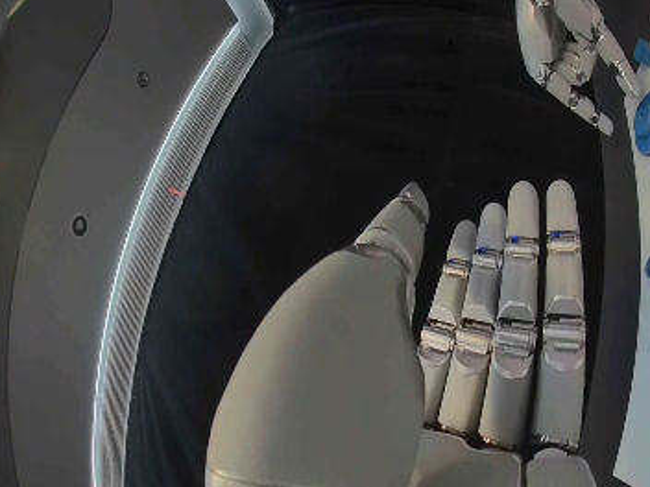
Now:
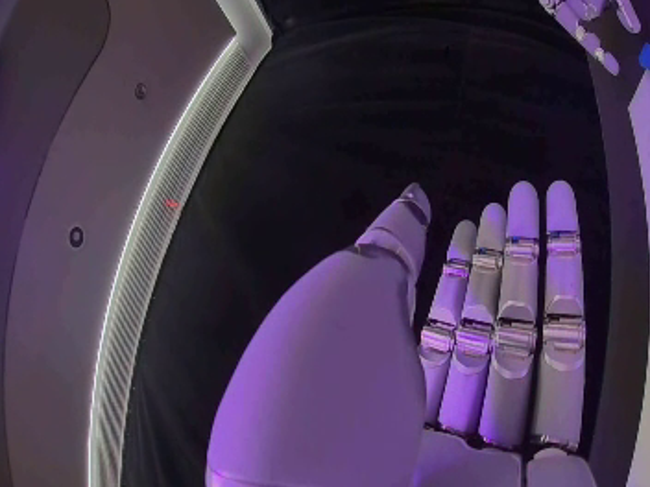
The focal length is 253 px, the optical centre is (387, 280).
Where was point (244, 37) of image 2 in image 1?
[246, 24]
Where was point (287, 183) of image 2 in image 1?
[290, 171]
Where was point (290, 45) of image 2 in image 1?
[292, 32]
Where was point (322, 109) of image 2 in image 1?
[324, 98]
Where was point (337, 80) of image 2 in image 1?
[339, 69]
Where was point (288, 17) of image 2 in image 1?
[290, 4]
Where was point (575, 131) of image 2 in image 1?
[574, 126]
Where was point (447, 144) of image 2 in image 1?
[449, 136]
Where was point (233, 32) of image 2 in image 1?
[235, 19]
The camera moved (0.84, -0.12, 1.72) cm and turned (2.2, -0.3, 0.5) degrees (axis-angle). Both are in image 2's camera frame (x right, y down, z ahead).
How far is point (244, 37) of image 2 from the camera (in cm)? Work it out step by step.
In image 1: (246, 24)
Lens distortion: too large to triangulate
Depth: about 102.3 cm
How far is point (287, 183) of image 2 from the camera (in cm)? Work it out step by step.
In image 1: (290, 171)
Lens distortion: too large to triangulate
Depth: about 79.7 cm
